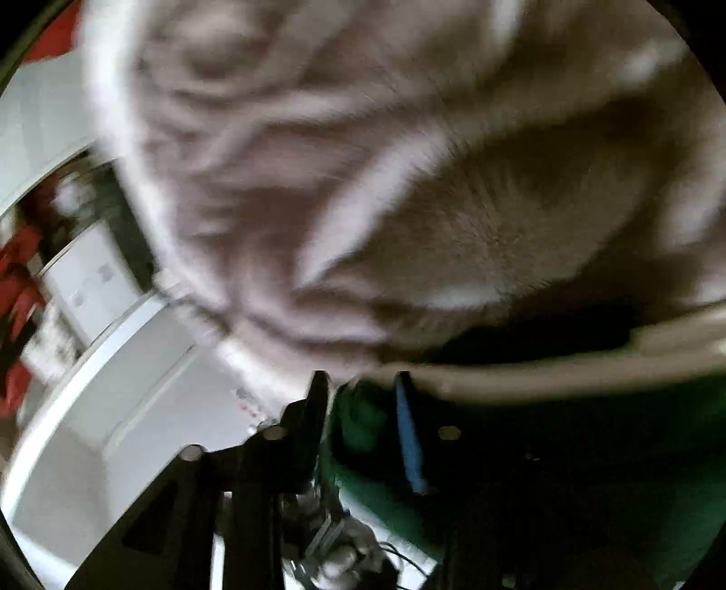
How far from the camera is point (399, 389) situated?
0.342 feet

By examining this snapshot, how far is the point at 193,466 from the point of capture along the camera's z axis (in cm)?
6.0

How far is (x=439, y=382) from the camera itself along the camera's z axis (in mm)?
102

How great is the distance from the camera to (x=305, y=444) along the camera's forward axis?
84 mm

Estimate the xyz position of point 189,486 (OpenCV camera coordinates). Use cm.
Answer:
(-4.5, 4.7, 5.3)

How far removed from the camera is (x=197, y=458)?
0.207 feet

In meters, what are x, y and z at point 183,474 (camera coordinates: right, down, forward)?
(-0.049, 0.046, 0.056)

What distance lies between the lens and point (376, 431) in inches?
4.05

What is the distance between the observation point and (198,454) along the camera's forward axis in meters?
0.065

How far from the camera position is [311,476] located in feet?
0.252

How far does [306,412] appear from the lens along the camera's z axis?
0.099 meters
